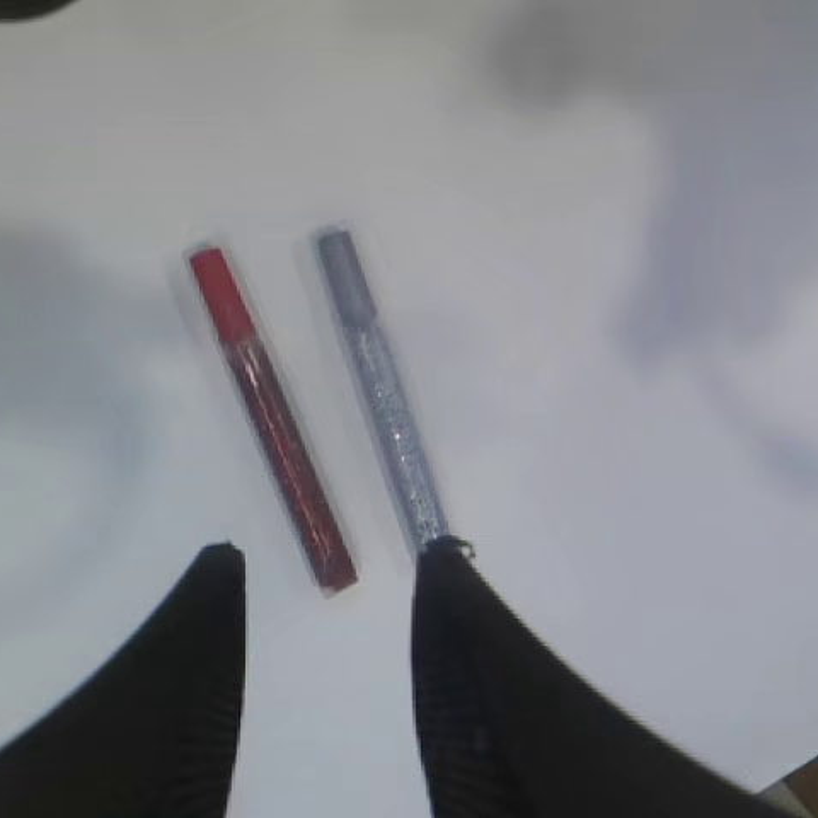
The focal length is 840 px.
Prompt: Set the gripper width for the silver-blue glue tube at x=408, y=469: how wide is it in metres? Answer in JSON.
Response: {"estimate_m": 0.015}

Prompt: Estimate how far from the lens the silver-blue glue tube at x=408, y=469 is. Report lengths in metres. Answer in JSON.
Response: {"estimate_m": 0.308}

Prompt: Estimate the physical length of the silver-blue glue tube at x=408, y=469 from the picture. Report lengths in metres. Answer in JSON.
Response: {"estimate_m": 0.120}

